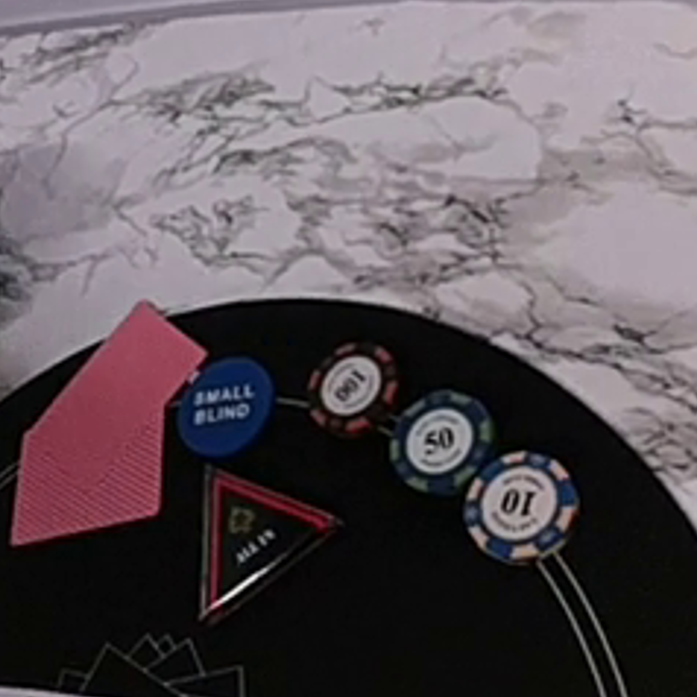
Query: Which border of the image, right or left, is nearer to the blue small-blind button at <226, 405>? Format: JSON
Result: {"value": "left"}
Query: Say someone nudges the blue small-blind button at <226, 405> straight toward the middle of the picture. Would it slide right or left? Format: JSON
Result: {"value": "right"}
